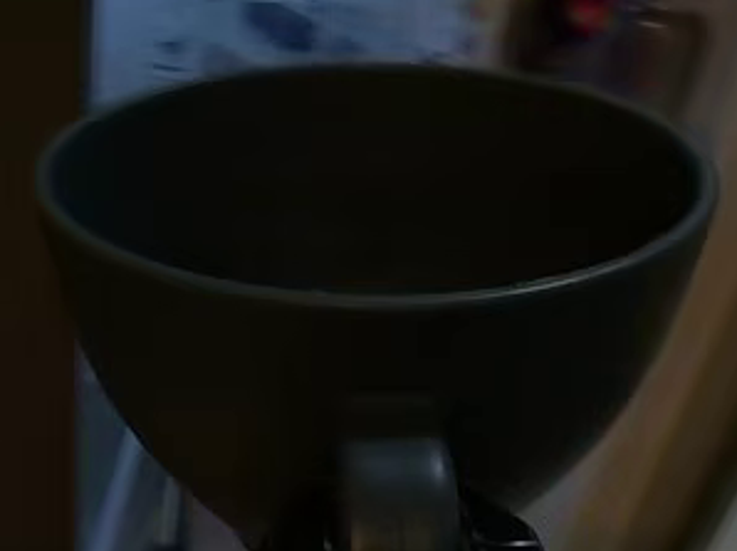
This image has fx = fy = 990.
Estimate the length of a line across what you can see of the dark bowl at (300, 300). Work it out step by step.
Actual size: about 7.2 cm
Opposite edges: (81, 331), (698, 244)
Size in pixels = sqrt((698 - 81)^2 + (331 - 244)^2) = 623 px
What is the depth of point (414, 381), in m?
0.100
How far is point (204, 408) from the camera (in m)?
0.109
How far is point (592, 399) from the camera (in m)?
0.110
